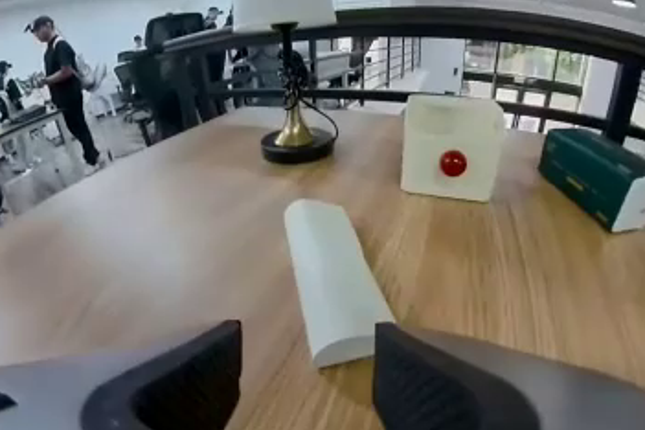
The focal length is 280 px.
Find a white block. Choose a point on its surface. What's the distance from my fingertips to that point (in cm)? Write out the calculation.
Where the fingertips would meet: at (284, 324), depth ≈ 10.7 cm
White block: at (331, 276), depth ≈ 20.2 cm
Ahead = object depth − fingertip depth = 20.2 − 10.7 = 9.5 cm
Right of the fingertips ≈ 3.0 cm
Down from the fingertips ≈ 0.9 cm
Straight-line distance = √(ahead² + right² + down²) = √(9.5² + 3.0² + 0.9²) = 10.0 cm
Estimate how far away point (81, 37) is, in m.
3.913
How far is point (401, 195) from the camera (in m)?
0.344
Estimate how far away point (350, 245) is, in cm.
24.1
